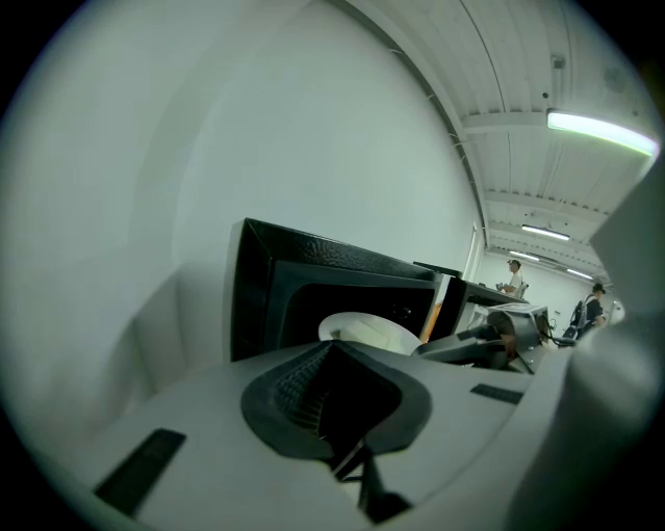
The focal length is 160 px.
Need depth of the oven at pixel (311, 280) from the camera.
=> The depth of the oven at pixel (311, 280) is 10.8 centimeters.
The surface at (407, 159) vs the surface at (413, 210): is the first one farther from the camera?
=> No
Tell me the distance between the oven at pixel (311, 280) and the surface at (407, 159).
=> Between the oven at pixel (311, 280) and the surface at (407, 159), the distance is 115.4 centimeters.
